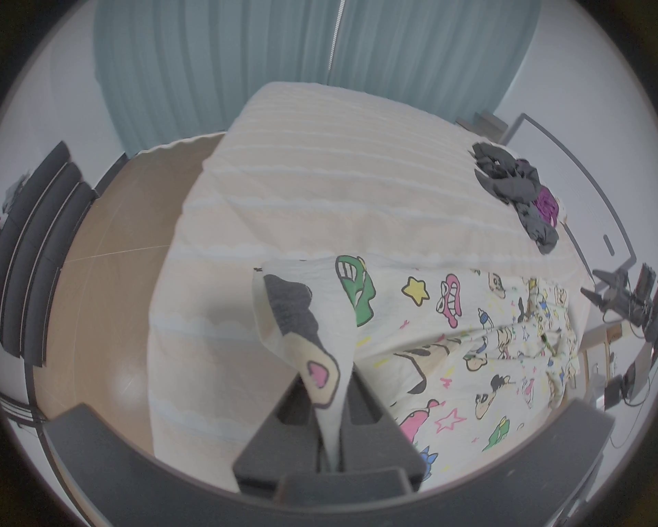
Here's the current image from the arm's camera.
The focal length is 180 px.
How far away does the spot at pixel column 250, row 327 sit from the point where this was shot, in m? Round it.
About 0.14 m.
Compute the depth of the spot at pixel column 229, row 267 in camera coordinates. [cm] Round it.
About 16 cm.
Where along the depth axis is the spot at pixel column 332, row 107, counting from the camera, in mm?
About 467 mm.
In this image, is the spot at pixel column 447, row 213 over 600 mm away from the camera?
No.
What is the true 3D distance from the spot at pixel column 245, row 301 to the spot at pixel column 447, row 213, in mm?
About 322 mm.
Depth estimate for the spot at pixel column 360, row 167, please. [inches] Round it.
About 11 in.
